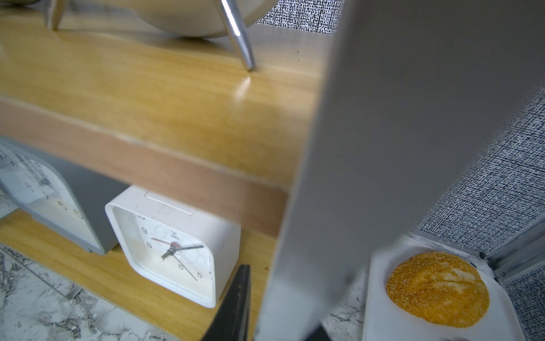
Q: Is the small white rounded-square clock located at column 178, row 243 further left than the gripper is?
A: Yes.
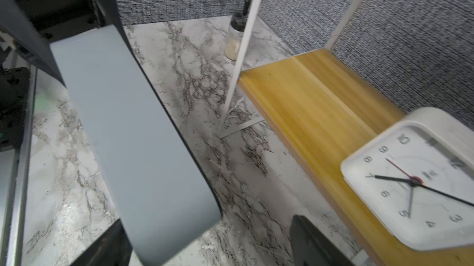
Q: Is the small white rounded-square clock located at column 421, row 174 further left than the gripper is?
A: No.
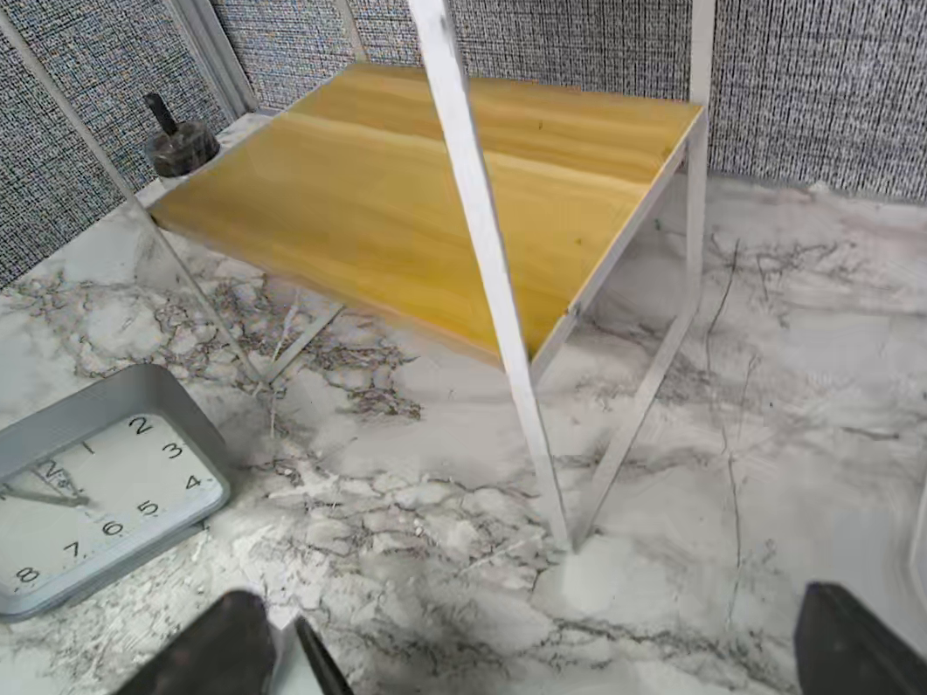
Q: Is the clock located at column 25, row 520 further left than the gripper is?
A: Yes.
